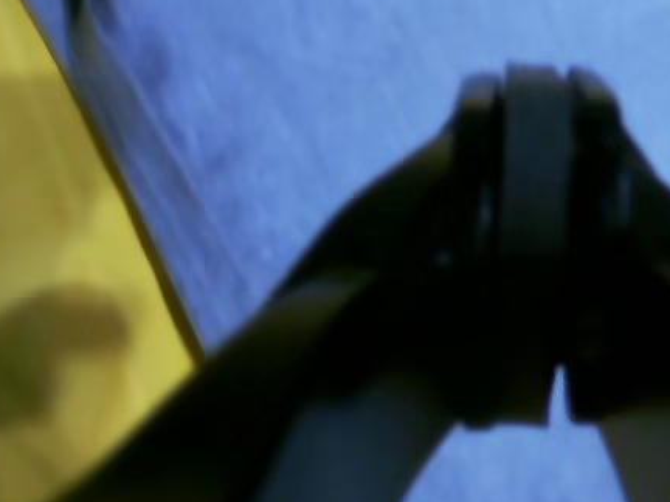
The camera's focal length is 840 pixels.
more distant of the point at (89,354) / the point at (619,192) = point at (89,354)
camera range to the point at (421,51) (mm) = 311
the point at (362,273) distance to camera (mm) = 84
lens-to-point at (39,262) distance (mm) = 270
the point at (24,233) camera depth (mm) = 271
